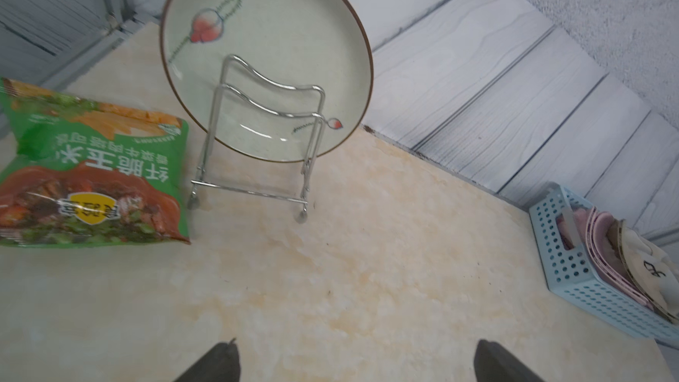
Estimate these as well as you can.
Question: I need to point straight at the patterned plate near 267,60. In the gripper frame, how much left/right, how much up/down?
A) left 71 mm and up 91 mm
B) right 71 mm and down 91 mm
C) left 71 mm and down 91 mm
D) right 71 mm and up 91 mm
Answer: A)

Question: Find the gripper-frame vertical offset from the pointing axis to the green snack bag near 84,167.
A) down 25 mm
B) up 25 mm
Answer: B)

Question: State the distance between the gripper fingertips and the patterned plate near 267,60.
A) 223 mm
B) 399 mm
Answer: A)

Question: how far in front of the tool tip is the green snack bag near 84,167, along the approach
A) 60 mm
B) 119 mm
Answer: B)

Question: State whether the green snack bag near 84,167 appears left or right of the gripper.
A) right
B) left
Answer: B)

